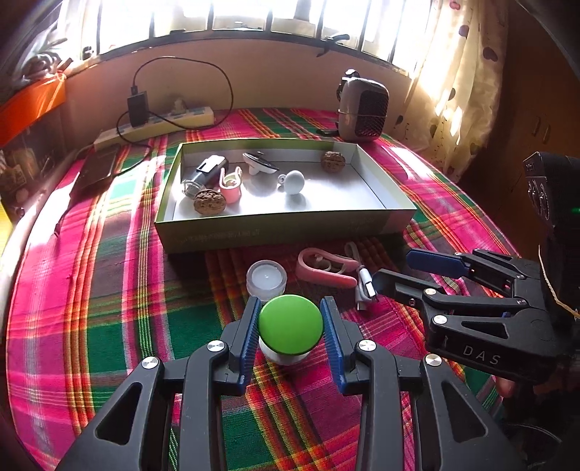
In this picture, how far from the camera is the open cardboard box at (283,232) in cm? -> 18.1 centimetres
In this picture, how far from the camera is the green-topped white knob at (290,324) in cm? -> 10.1 centimetres
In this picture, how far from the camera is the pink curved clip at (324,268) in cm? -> 17.1 centimetres
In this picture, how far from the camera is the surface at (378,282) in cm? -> 14.8 centimetres
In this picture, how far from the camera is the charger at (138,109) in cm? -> 29.6 centimetres
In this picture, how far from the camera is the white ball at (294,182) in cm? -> 22.8 centimetres
